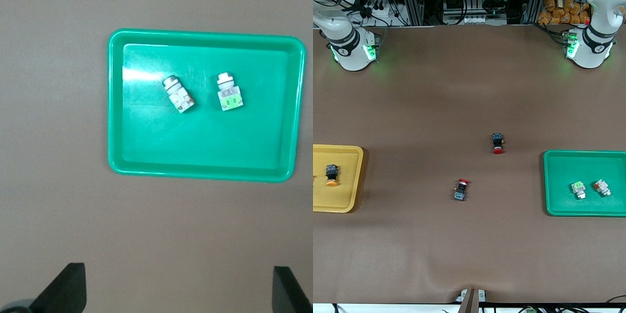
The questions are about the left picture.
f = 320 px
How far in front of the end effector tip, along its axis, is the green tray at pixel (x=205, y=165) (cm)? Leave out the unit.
44.1
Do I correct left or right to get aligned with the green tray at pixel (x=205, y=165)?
right
